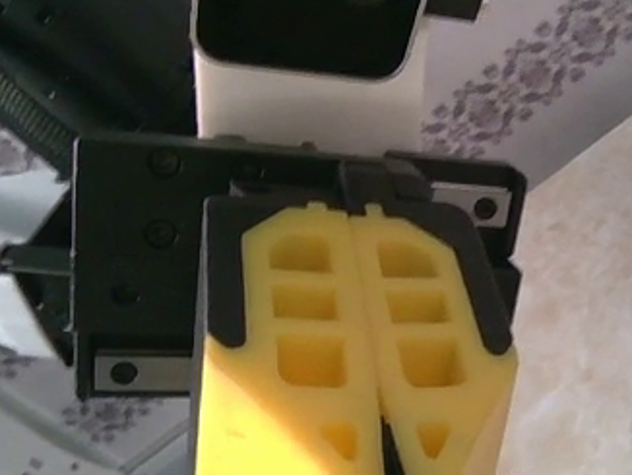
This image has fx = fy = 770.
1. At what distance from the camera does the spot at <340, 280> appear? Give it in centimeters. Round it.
13 centimeters
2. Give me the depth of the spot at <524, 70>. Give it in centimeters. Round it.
69 centimeters
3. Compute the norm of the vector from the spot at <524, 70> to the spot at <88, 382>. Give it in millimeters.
593 millimeters
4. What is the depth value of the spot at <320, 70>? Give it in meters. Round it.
0.15 meters
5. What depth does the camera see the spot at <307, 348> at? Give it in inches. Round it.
5 inches
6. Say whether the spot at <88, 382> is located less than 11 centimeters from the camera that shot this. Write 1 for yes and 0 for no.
0
